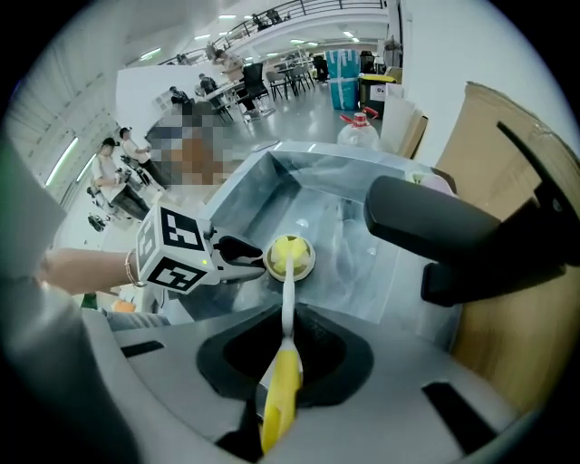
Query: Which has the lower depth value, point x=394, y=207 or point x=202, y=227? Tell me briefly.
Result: Should be point x=394, y=207.
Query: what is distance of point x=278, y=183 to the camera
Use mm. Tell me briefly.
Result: Depth: 433 millimeters.
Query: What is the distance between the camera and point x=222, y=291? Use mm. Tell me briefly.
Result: 314 millimeters from the camera.
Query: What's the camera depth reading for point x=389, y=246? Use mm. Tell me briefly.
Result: I'd say 206 millimeters.
